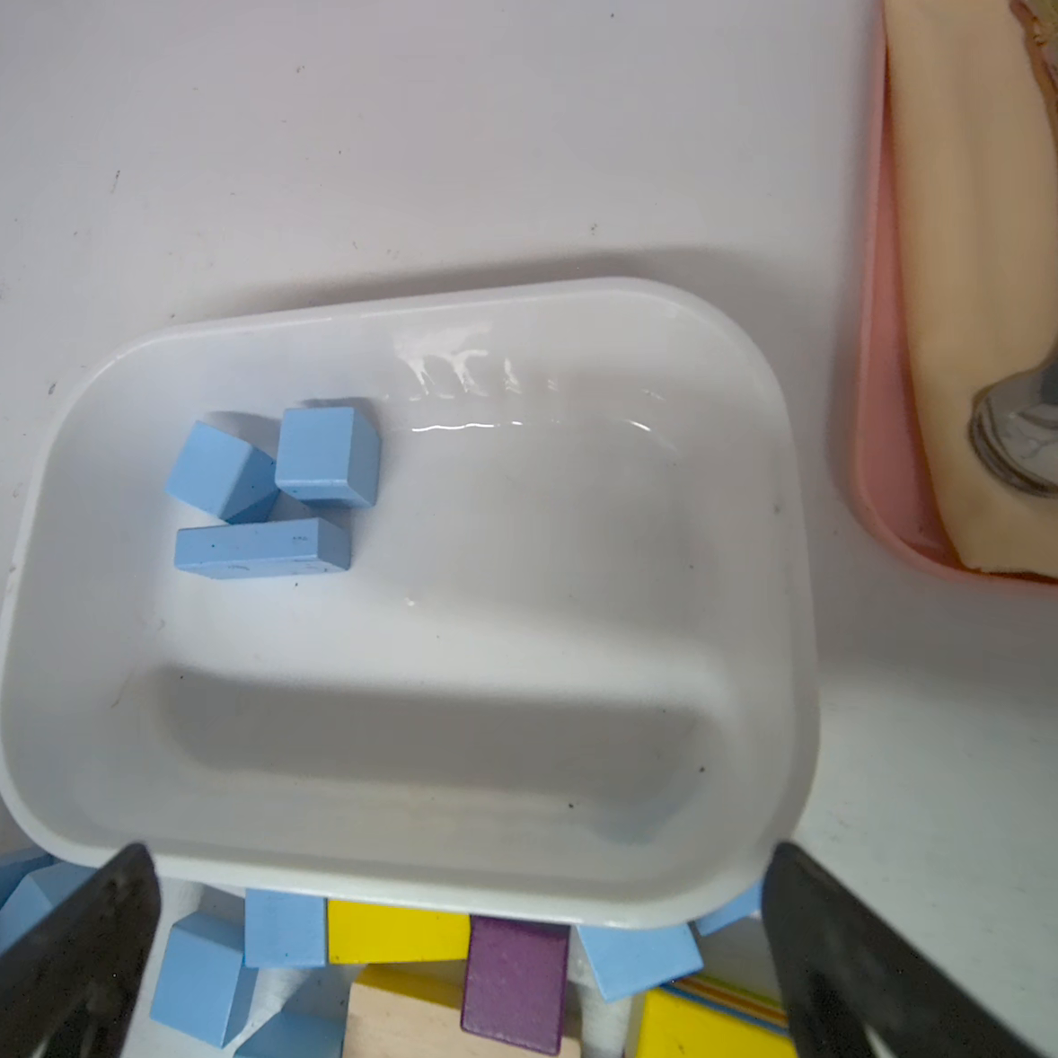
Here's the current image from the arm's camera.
> After rotating the image 180 degrees, does the blue cube @ (205,987) appear to the left of the purple block @ (515,965)?
No.
> Exchanging the purple block @ (515,965) with the blue cube @ (205,987), does the blue cube @ (205,987) travel toward the image's right or left side?
Right.
> Could the gripper sweep through the whole right half of the photo and hit the long blue building block @ (277,549)?
No.
> If pixel rows were numbered from the bottom of the photo upward, which of the purple block @ (515,965) or the long blue building block @ (277,549) would sit on a lower-numbered row?
The purple block.
